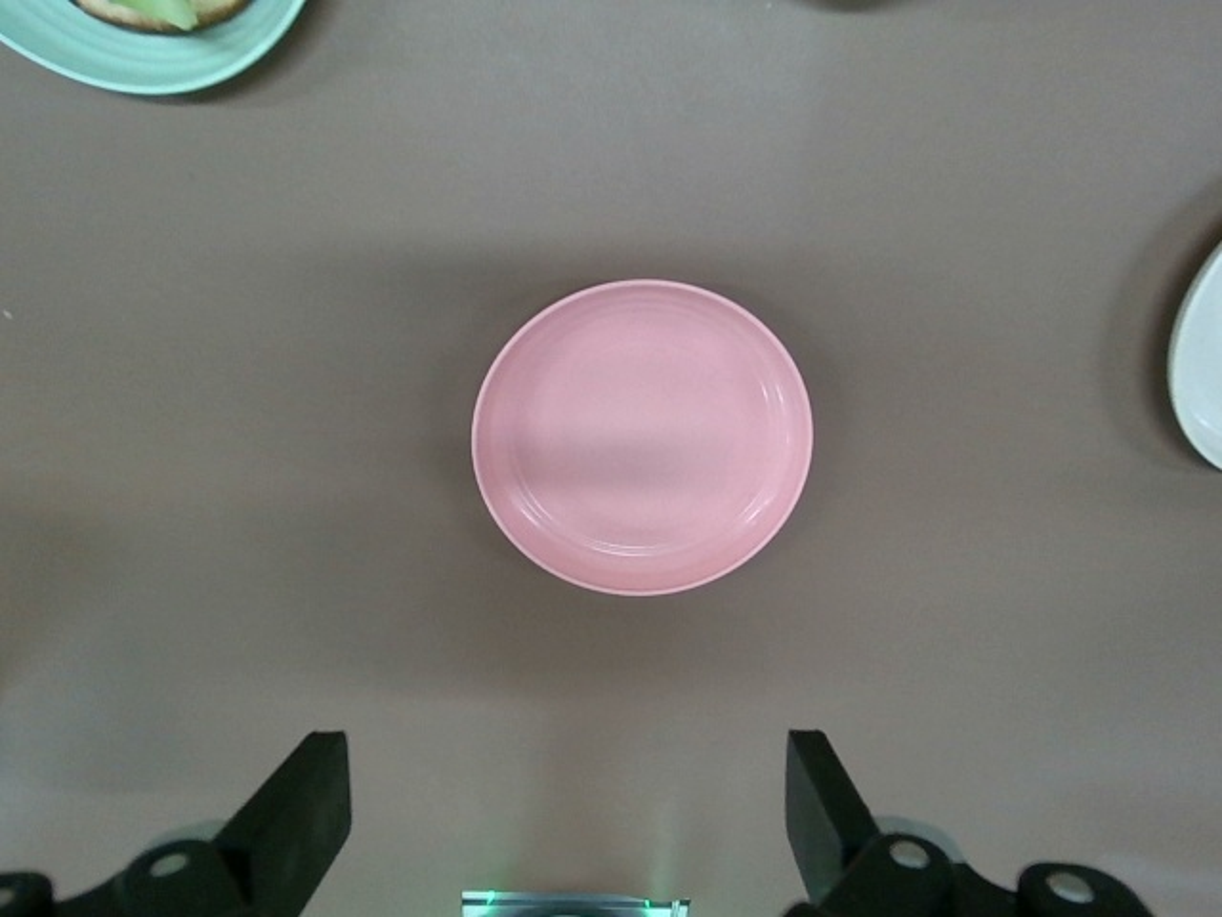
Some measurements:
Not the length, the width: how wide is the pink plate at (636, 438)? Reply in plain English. The width across the pink plate at (636, 438) works out to 19 centimeters.
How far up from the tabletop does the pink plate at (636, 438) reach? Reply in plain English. In this pose, the height of the pink plate at (636, 438) is 2 centimeters.
